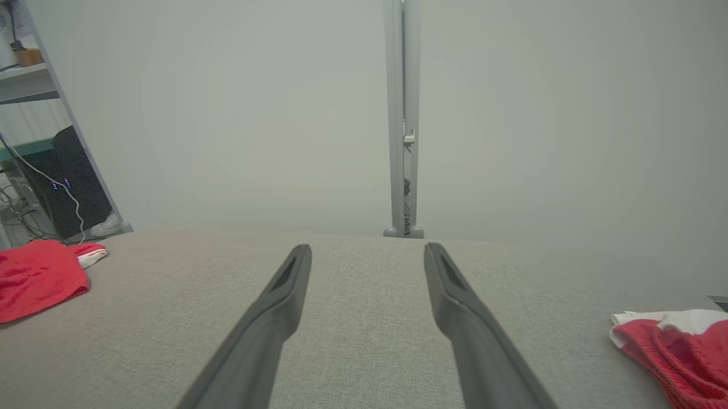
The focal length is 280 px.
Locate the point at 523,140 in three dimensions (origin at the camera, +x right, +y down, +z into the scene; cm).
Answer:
(36.1, -19.9, 62.5)

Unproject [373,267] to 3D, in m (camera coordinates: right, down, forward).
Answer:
(0.015, 0.056, 0.400)

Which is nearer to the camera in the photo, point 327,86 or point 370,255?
point 370,255

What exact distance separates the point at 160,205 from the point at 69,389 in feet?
2.690

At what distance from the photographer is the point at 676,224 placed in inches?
24.61

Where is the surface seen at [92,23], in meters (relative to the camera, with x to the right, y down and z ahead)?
(-0.710, -0.541, 0.688)

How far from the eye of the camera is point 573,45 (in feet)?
1.726

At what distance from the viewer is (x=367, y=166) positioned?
727 millimetres

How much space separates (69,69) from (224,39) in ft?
1.759

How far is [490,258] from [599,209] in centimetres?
46.0

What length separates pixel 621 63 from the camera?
0.519m

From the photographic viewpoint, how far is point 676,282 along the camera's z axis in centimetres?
34.2

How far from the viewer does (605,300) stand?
12.30 inches

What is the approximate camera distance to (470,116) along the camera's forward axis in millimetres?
629

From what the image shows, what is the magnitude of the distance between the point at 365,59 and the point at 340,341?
23.36 inches

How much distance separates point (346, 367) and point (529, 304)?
0.701 ft

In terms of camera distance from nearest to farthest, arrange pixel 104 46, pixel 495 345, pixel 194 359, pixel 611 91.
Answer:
pixel 495 345 < pixel 194 359 < pixel 611 91 < pixel 104 46

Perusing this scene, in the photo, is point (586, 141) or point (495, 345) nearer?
point (495, 345)

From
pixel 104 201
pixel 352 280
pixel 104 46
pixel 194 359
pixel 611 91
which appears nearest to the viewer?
pixel 194 359

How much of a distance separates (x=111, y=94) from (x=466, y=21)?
95.7 centimetres

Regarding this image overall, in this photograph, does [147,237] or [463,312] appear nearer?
[463,312]

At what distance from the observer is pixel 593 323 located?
11.09 inches

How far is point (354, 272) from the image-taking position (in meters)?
0.387
